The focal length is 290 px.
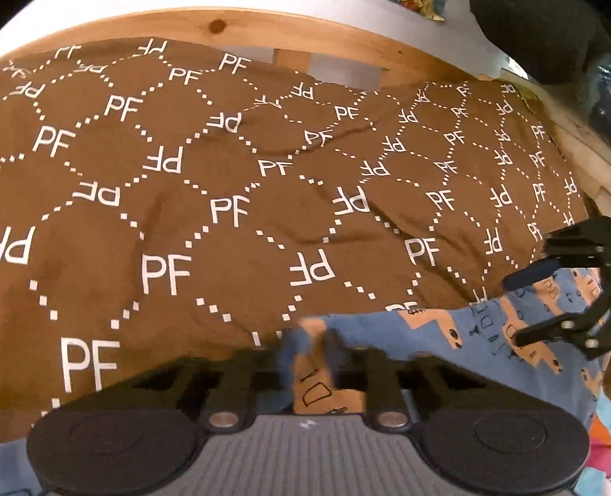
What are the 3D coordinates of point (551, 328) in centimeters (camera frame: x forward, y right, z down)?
(15.3, 18.9, 5.8)

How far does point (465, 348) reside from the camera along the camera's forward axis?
0.18 meters

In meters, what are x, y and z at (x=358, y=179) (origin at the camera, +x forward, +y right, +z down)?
(0.257, 0.049, -0.063)

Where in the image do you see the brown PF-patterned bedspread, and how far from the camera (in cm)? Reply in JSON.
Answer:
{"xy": [228, 199], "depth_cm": 21.4}

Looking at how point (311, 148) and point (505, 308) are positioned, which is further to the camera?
point (311, 148)

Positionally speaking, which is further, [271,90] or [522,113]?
[522,113]

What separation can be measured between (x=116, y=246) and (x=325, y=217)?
0.500ft

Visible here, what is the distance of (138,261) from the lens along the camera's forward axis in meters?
0.15

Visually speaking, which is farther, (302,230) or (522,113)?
(522,113)

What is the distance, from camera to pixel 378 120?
336 millimetres

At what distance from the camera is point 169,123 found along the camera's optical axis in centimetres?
21.7

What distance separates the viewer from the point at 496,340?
7.56 inches

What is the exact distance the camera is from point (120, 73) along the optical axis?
19.9 cm

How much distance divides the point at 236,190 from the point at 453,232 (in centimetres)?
19.5

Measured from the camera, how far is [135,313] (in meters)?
0.13

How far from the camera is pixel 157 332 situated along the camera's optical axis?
0.13 m

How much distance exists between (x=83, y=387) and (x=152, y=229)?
0.11 metres

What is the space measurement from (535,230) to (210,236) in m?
0.37
